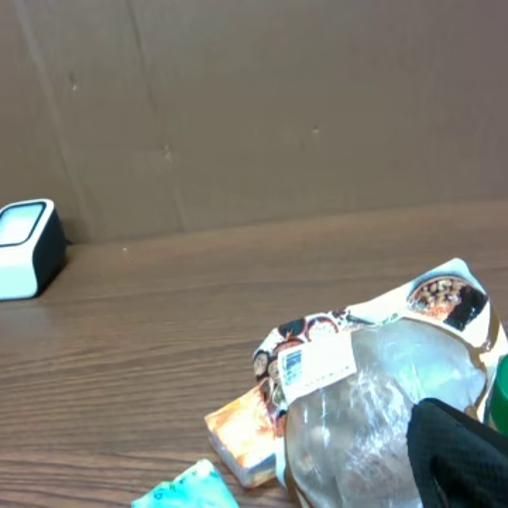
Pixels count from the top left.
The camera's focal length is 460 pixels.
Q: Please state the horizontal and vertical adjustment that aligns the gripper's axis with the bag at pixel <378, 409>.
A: right by 93 mm, down by 94 mm
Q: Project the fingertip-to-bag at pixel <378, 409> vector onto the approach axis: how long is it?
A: ~102 mm
